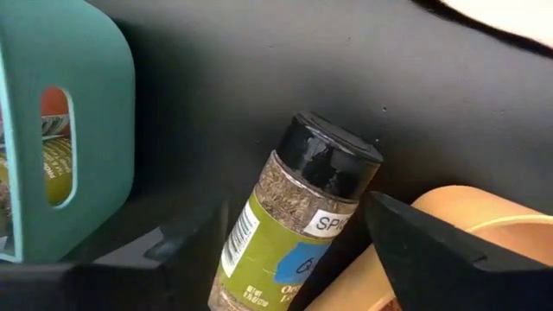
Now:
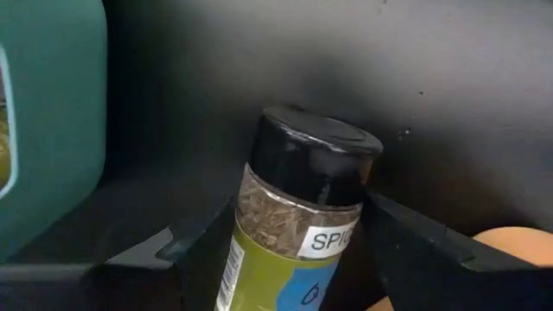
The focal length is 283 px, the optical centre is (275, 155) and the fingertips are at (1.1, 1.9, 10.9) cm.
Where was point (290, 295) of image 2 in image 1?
[290, 262]
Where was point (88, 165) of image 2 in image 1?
[123, 181]
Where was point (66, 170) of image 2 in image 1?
[107, 184]
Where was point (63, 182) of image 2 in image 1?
[104, 194]
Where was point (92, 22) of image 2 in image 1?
[125, 69]
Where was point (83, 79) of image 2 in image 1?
[119, 113]
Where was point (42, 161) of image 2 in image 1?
[92, 176]
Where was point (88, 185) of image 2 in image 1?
[122, 198]
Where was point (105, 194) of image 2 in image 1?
[133, 208]
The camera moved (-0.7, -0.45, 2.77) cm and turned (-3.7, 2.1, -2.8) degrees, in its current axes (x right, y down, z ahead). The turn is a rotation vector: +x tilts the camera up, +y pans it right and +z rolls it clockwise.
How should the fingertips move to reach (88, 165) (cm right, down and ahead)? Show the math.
Match in image 1: (123, 181)
Lens distortion: small
Corrected for the turn = (123, 181) rotated by (3.7, -2.1, 2.8) degrees = (109, 155)
Shift in x = 109 - 88 = 21 px
Pixels from centre = 109 - 275 = -166 px
Depth = (focal length × move right - pixels from centre × move ahead) / shift = (283 × (-0.7) - (-166) × 2.77) / 21 = (-198.1 - (-459.82)) / 21 = 261.72 / 21 = 12.5 cm
Right of the camera = (x - centre x) × depth / focal length = (88 - 275) × 12.5 / 283 = -8.3 cm
Down from the camera = (y - centre y) × depth / focal length = (165 - 155) × 12.5 / 283 = 0.4 cm
Offset = (right, down, depth) - fingertips = (-8.3, 0.4, 12.5) - (1.1, 1.9, 10.9) = (-9.4, -1.5, 1.6) cm
Between the fingers? no
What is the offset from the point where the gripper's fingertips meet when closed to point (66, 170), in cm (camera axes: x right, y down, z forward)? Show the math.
Match in image 1: (107, 184)
Lens distortion: small
Corrected for the turn = (107, 184) rotated by (3.7, -2.1, 2.8) degrees = (93, 157)
Shift in x = 93 - 66 = 27 px
Pixels from centre = 93 - 275 = -182 px
Depth = (focal length × move right - pixels from centre × move ahead) / shift = (283 × (-0.7) - (-182) × 2.77) / 27 = (-198.1 - (-504.14)) / 27 = 306.04 / 27 = 11.3 cm
Right of the camera ≈ -8.5 cm
Down from the camera ≈ 0.6 cm
Offset = (right, down, depth) - fingertips = (-8.5, 0.6, 11.3) - (1.1, 1.9, 10.9) = (-9.6, -1.3, 0.4) cm
Between the fingers? no
